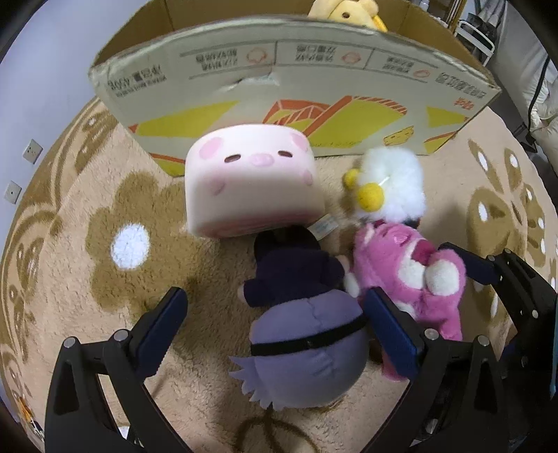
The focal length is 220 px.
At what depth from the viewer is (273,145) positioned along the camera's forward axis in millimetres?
101

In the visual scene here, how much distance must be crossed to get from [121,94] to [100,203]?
12.3 cm

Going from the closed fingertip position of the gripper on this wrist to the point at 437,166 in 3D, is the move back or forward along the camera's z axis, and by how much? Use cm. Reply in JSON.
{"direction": "forward", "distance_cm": 3.4}

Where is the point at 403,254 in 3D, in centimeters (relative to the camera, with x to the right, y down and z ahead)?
(6.1, 1.3, 9.0)

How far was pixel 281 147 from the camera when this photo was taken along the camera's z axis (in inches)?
4.04

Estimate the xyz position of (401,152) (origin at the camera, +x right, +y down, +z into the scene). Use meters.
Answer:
(0.081, -0.049, 0.116)

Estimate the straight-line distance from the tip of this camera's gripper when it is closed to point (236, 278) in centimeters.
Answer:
2.6

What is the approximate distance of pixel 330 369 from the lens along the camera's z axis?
0.262 ft

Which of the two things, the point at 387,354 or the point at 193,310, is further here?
the point at 193,310

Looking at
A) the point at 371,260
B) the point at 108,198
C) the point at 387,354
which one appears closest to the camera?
the point at 387,354

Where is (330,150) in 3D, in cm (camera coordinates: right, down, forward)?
(4.0, -5.7, 14.7)

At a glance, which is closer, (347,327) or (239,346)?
(347,327)

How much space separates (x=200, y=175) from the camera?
0.101 m

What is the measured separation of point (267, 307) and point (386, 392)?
0.118m

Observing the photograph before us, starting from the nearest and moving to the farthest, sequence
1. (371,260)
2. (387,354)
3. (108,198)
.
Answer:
(387,354) < (371,260) < (108,198)

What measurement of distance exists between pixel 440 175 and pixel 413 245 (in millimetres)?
132

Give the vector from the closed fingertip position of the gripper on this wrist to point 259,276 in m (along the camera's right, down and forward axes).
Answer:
(-0.009, -0.008, -0.014)

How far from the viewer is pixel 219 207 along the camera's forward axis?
9.6 centimetres

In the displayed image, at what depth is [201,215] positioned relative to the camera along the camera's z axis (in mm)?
101

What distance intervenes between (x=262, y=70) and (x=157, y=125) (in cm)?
6.0

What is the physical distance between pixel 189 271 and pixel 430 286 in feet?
0.459

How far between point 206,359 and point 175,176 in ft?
0.439

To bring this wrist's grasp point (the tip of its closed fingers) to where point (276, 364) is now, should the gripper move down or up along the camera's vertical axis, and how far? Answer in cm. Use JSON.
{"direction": "down", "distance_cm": 2.9}

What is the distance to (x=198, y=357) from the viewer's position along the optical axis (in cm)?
11.6

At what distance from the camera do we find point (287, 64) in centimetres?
7.0

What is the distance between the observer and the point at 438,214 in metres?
0.152
